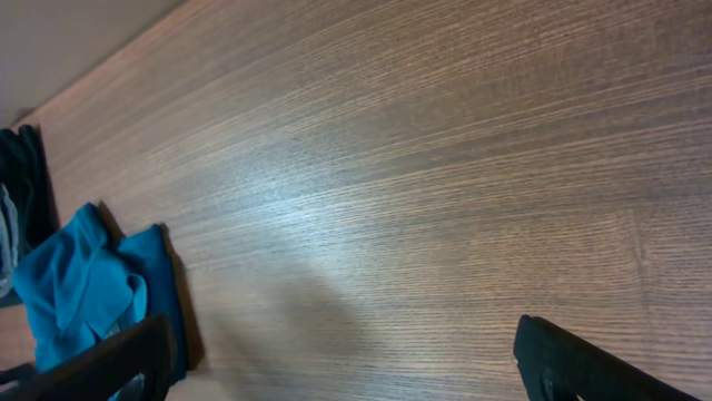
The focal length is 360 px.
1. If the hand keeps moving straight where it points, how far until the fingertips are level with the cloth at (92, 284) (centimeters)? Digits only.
25.7
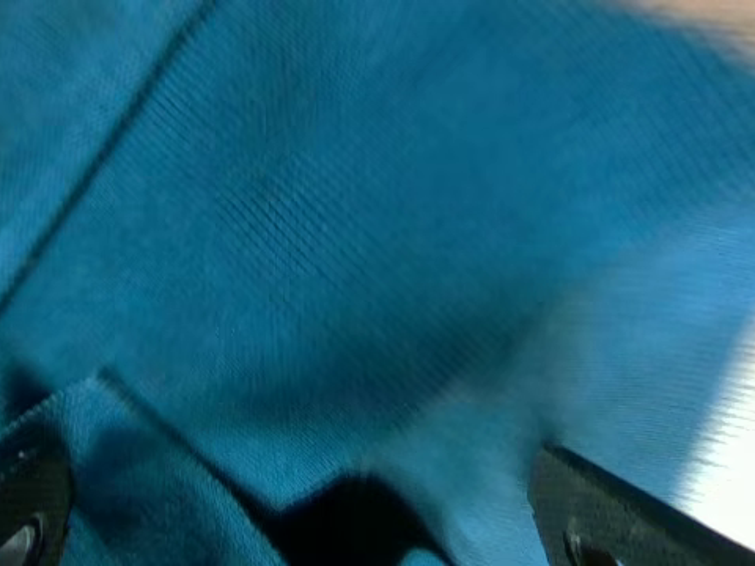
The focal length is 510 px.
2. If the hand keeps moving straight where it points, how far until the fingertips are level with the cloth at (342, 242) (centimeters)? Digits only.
4.9
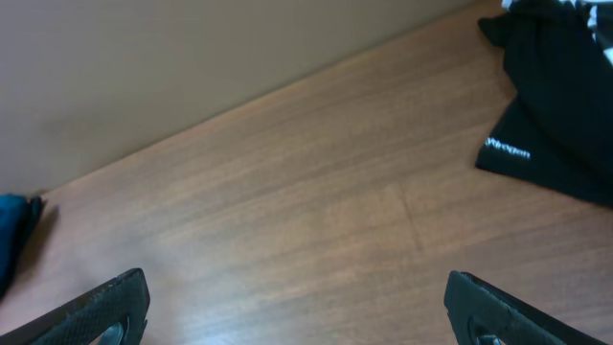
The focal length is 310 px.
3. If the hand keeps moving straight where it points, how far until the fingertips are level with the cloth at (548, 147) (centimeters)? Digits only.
23.7
